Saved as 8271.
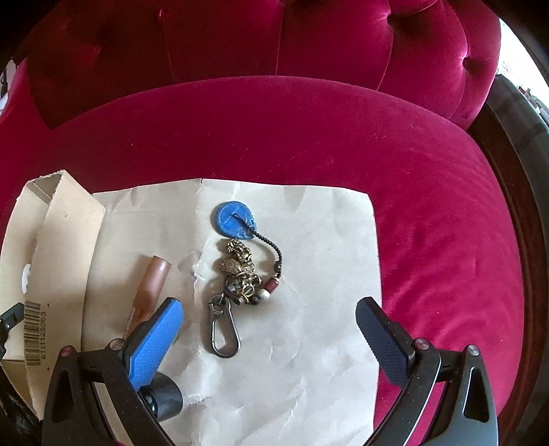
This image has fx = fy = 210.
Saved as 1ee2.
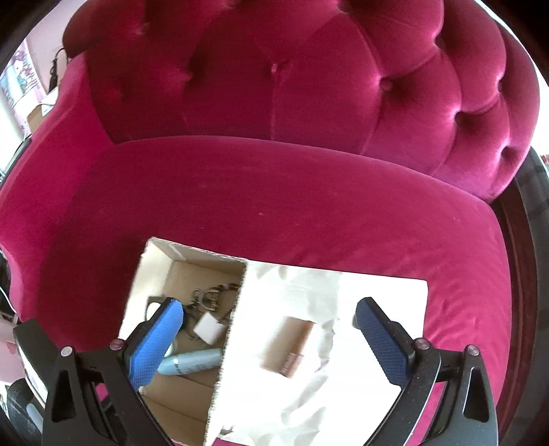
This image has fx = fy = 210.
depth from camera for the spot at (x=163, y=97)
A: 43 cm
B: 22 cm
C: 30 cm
C
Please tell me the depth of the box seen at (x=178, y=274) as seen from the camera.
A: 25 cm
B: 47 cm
A
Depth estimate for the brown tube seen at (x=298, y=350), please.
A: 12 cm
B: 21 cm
B
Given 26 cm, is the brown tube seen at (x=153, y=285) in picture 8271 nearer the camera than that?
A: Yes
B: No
A
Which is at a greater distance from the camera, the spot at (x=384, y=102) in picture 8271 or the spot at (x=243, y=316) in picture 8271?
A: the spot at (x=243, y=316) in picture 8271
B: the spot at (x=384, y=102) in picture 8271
B
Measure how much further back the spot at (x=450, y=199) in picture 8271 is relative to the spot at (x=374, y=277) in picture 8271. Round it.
3 cm
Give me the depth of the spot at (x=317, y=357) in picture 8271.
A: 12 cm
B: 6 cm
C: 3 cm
A
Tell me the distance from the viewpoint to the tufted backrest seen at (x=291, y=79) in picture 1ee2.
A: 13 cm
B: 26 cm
B
